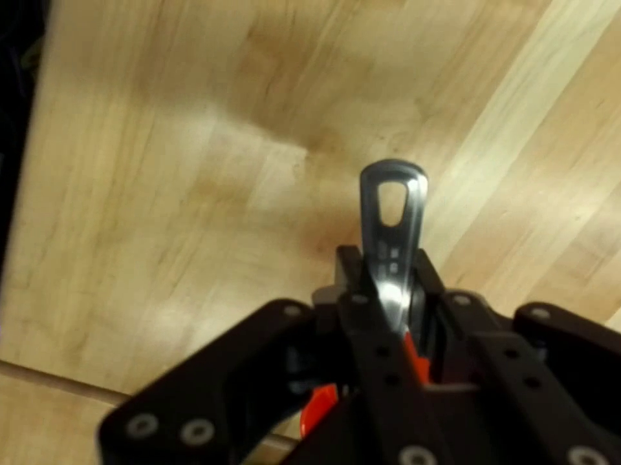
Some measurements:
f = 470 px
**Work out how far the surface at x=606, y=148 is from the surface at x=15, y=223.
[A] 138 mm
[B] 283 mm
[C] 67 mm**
B

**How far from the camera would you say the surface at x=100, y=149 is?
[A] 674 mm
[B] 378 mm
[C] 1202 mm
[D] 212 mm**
D

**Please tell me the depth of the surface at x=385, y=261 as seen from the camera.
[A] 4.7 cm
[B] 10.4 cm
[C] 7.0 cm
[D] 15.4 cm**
D

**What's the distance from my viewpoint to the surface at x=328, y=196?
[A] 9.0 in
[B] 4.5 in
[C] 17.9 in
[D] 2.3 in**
A

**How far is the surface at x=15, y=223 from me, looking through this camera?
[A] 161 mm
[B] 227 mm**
B

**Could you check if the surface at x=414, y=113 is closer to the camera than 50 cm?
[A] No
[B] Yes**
B

